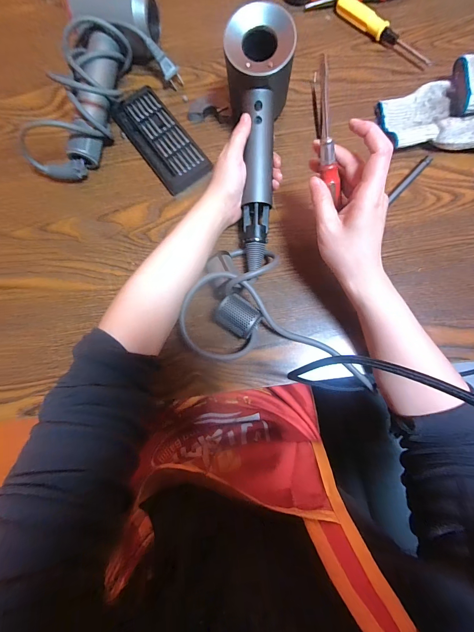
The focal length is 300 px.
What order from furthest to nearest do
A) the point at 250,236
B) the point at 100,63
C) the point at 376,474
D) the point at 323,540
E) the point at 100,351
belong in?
the point at 376,474 → the point at 100,63 → the point at 250,236 → the point at 100,351 → the point at 323,540

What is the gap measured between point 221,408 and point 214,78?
0.477 meters

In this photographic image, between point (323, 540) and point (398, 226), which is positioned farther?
point (398, 226)

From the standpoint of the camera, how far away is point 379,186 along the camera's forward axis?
25.1 centimetres

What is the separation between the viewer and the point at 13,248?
0.394 metres

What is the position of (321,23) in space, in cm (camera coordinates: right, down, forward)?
(12.0, -41.6, 42.4)

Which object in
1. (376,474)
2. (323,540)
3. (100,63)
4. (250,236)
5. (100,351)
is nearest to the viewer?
(323,540)

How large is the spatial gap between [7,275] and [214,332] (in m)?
0.282

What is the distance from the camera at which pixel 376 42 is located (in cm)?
41.2

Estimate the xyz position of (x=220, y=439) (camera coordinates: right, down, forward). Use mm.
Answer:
(-21, 160, 387)

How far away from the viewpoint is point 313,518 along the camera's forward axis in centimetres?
21.8

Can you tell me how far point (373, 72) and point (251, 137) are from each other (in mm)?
227

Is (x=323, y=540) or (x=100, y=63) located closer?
(x=323, y=540)

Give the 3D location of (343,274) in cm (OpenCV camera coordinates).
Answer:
(10.2, -4.0, 28.4)

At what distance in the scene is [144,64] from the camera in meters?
0.434

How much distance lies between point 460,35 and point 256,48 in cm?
31.3

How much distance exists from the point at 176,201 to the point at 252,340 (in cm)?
21.2

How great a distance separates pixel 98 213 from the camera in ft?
1.299

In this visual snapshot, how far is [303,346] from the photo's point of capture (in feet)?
1.139

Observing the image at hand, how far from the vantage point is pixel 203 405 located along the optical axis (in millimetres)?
457

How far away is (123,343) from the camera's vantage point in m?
0.249

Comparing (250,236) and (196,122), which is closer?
(250,236)

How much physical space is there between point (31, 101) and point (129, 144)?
17.6 centimetres
